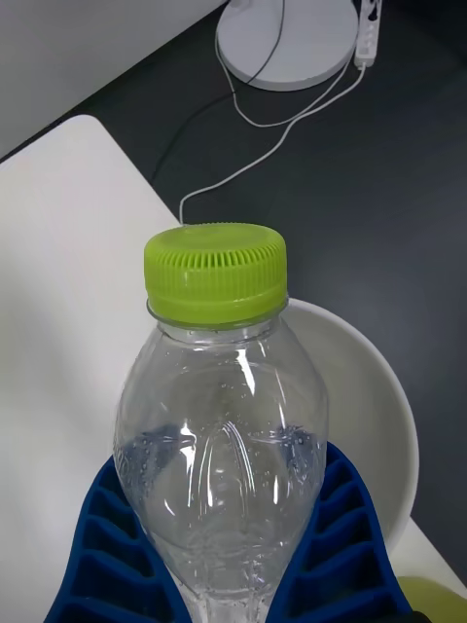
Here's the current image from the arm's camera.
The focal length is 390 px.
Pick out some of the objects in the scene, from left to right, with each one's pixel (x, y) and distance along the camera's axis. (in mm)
1. white round base: [318, 37]; 1546 mm
2. white power strip: [367, 54]; 1497 mm
3. white bowl: [372, 421]; 301 mm
4. green object: [427, 597]; 383 mm

